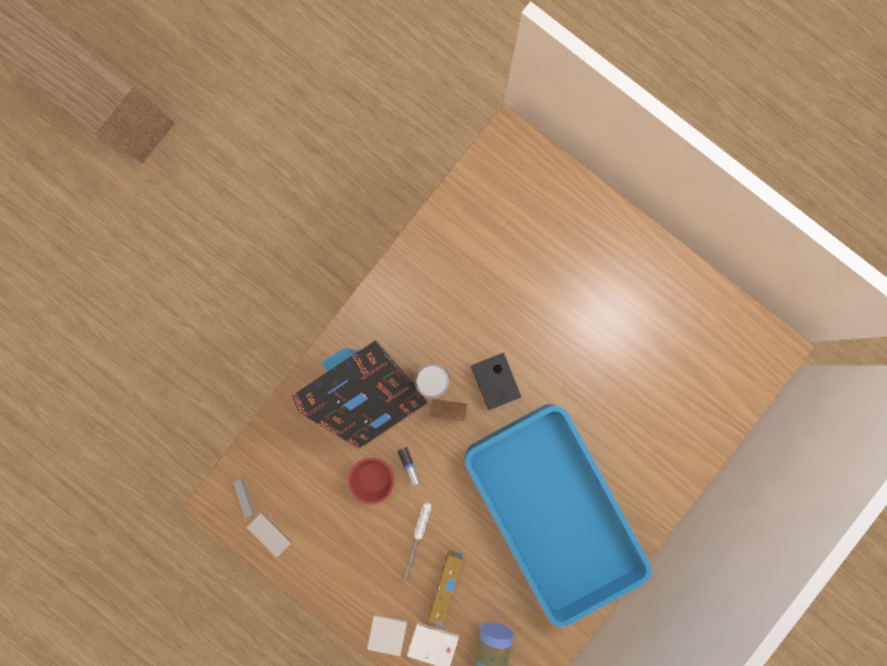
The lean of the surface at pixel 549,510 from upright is 90 degrees.
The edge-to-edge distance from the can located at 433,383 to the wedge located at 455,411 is 0.9 cm.
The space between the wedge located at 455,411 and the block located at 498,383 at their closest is 3.0 cm.
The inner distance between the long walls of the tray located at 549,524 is 17.5 cm.
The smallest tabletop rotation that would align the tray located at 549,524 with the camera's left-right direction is 62 degrees.
